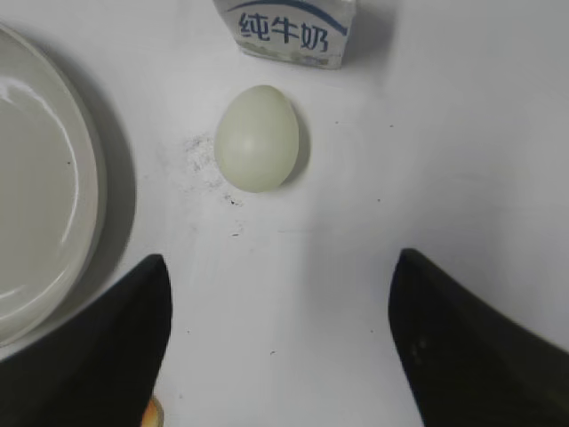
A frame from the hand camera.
Question: Say the depth of the egg at (x=256, y=136).
(a) 13 in
(b) 20 in
(c) 9 in
Answer: (c) 9 in

Question: Say the depth of the surface at (x=11, y=198).
(a) 11 in
(b) 6 in
Answer: (a) 11 in

Question: Say the depth of the surface at (x=140, y=313).
(a) 5 in
(b) 4 in
(c) 3 in
Answer: (b) 4 in

Question: Say the depth of the surface at (x=549, y=52).
(a) 9 in
(b) 13 in
(c) 6 in
Answer: (a) 9 in

Question: Say the depth of the surface at (x=361, y=235).
(a) 10 in
(b) 5 in
Answer: (a) 10 in

Question: Say the depth of the surface at (x=368, y=42).
(a) 32 in
(b) 21 in
(c) 14 in
(d) 9 in
Answer: (d) 9 in

Question: Along the viewing direction, how far away is the surface at (x=116, y=84)?
(a) 10 in
(b) 21 in
(c) 5 in
Answer: (a) 10 in

Question: Under 30 in from the camera, the surface at (x=281, y=388)?
(a) Yes
(b) No
Answer: (a) Yes

